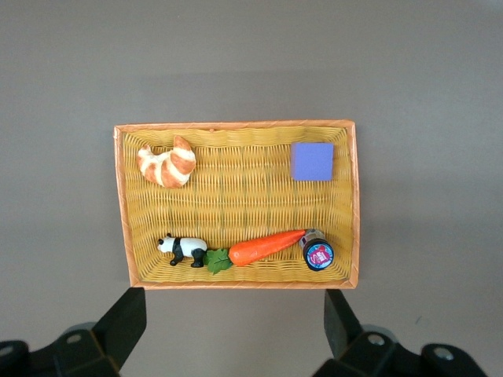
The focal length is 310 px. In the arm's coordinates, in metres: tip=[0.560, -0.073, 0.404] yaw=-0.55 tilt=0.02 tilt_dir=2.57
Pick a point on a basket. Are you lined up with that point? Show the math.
Basket: pixel (240, 195)
Where the gripper would land: (254, 206)
Offset right in the image ≈ -0.026 m
Offset up in the image ≈ 0.019 m
Image right, in the arm's axes = (cos(yaw), sin(yaw)) = (cos(-0.55), sin(-0.55)) = (0.853, -0.523)
Image up, in the arm's axes = (-sin(yaw), cos(yaw)) = (0.523, 0.853)
Move = offset right · image right + offset up · image up = -0.026 · (0.853, -0.523) + 0.019 · (0.523, 0.853) = (-0.012, 0.030) m
Target = tip + move = (0.560, -0.073) + (-0.012, 0.030) = (0.548, -0.043) m
Length of the move = √((-0.012)² + 0.030²) = 0.032 m
Lined up (within 0.02 m)? 0.032 ≥ 0.02, so no
